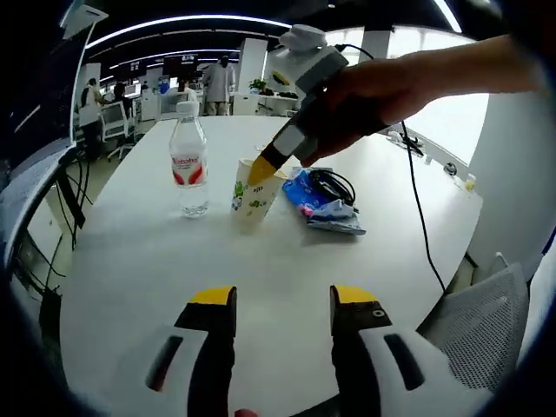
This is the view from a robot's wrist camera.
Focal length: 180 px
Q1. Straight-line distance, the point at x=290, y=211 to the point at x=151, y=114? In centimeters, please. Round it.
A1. 539 centimeters

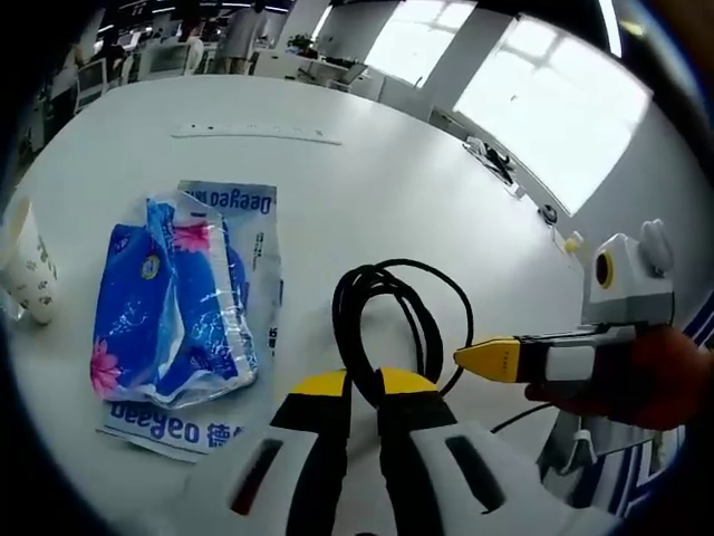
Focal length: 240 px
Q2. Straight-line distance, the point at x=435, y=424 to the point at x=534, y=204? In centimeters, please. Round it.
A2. 169 centimeters

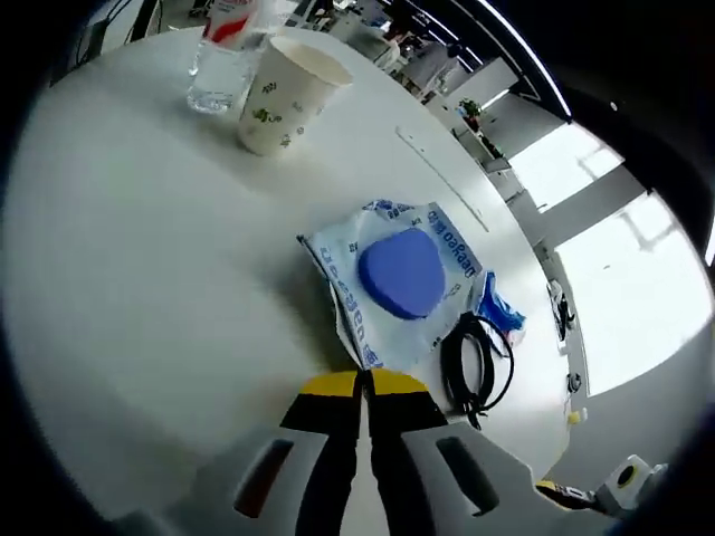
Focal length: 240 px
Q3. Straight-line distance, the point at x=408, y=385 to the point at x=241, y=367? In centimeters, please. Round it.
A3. 8 centimeters

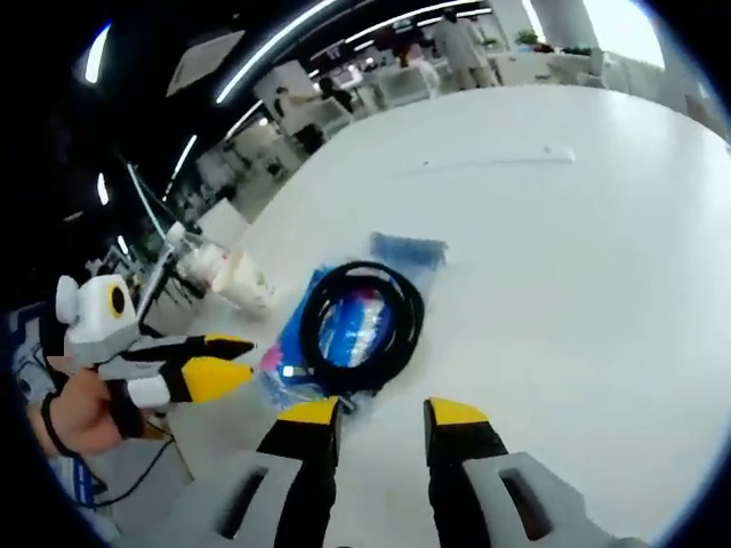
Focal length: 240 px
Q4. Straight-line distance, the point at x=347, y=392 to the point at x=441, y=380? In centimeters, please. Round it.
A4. 7 centimeters

